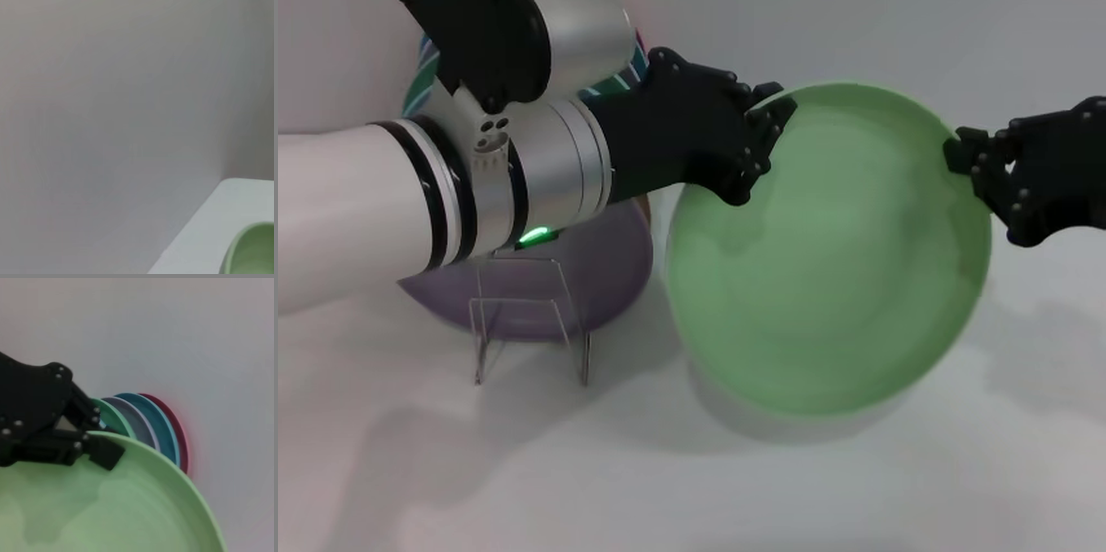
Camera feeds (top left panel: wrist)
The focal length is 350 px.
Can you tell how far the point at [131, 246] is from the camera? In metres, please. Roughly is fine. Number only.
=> 0.56
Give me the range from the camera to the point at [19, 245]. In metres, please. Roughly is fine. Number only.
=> 0.38
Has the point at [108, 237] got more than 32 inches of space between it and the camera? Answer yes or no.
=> no
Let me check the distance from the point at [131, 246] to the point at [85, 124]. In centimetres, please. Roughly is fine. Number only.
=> 22
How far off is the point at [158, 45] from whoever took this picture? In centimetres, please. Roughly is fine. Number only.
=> 59
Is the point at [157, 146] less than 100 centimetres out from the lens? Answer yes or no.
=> yes
